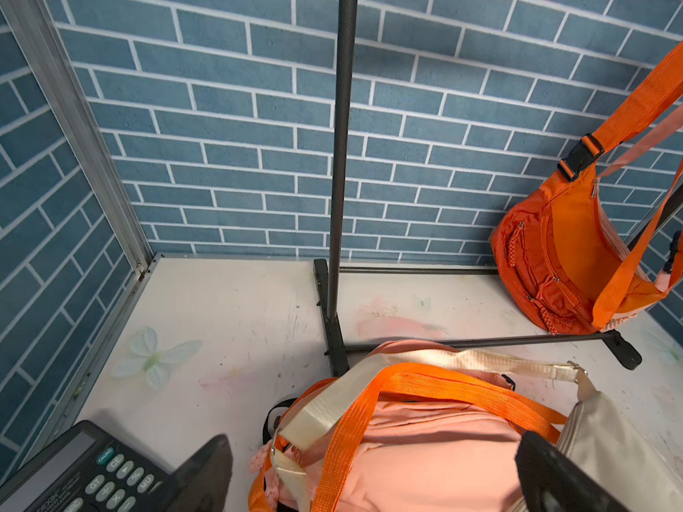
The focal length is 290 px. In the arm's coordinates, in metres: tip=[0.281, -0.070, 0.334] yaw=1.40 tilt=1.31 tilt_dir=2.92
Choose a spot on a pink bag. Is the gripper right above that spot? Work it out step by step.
Pink bag: pixel (418, 465)
Where the gripper would land: below the image
Error right in the image ~ 0.077 m
Error up in the image ~ 0.050 m
Image right, in the arm's axes = (cos(yaw), sin(yaw)) = (cos(1.40), sin(1.40)) = (0.170, 0.985)
Image up, in the arm's axes = (-sin(yaw), cos(yaw)) = (-0.985, 0.170)
Move = error right * image right + error up * image up = 0.077 * (0.170, 0.985) + 0.050 * (-0.985, 0.170) = (-0.036, 0.084) m
Goal = tip + move = (0.281, -0.070) + (-0.036, 0.084) = (0.245, 0.014) m
Distance to move = sqrt((-0.036)**2 + 0.084**2) = 0.091 m
Lined up (within 0.02 m)? 0.091 >= 0.02, so no
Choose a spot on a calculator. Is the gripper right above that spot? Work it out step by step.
Calculator: pixel (81, 474)
Where the gripper would land: below the image
Error right in the image ~ -0.262 m
Error up in the image ~ 0.058 m
Image right, in the arm's axes = (cos(yaw), sin(yaw)) = (cos(1.40), sin(1.40)) = (0.170, 0.985)
Image up, in the arm's axes = (-sin(yaw), cos(yaw)) = (-0.985, 0.170)
Move = error right * image right + error up * image up = -0.262 * (0.170, 0.985) + 0.058 * (-0.985, 0.170) = (-0.102, -0.248) m
Goal = tip + move = (0.281, -0.070) + (-0.102, -0.248) = (0.179, -0.318) m
Distance to move = sqrt((-0.102)**2 + (-0.248)**2) = 0.268 m
Lined up (within 0.02 m)? 0.268 >= 0.02, so no
